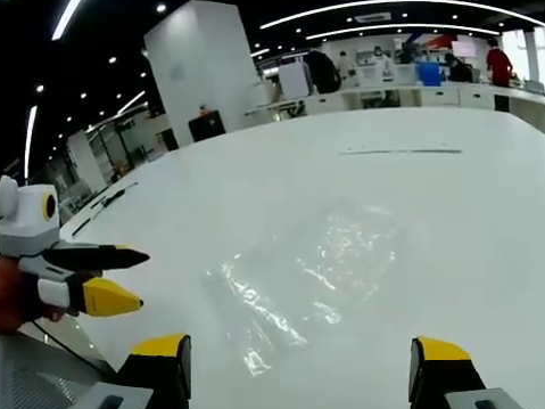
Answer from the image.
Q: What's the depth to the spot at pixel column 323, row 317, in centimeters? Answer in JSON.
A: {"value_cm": 19.8}
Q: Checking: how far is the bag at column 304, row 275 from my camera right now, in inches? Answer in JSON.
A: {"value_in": 10.0}
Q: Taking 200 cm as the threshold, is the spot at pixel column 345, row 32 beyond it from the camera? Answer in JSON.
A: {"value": true}
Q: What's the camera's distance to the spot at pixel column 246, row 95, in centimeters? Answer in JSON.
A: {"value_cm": 254.3}
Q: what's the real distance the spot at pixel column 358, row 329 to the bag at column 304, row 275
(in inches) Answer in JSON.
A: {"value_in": 3.7}
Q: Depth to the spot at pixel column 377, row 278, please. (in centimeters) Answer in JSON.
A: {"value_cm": 21.7}
